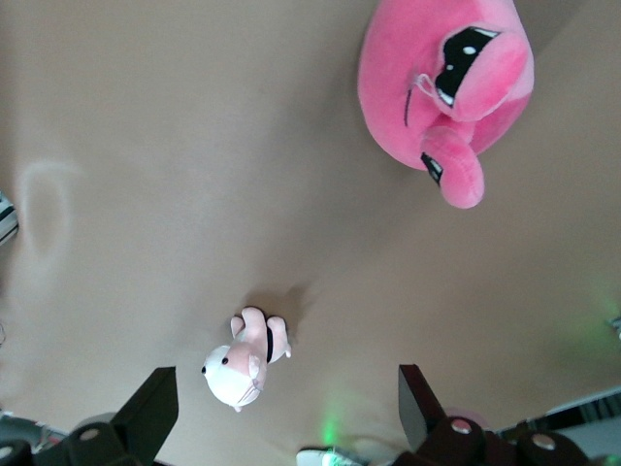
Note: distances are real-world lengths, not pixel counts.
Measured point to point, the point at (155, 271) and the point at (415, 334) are 51.4 centimeters apart.
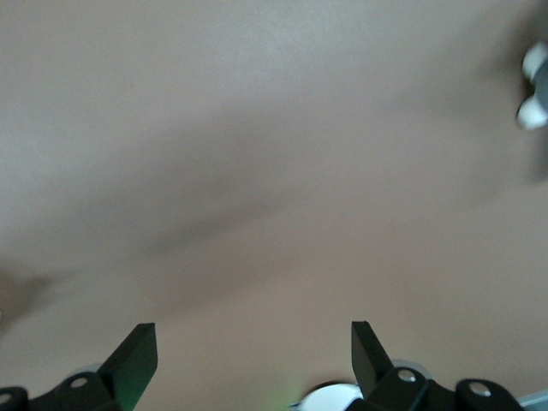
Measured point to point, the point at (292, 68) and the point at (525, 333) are 69.5 centimeters apart.
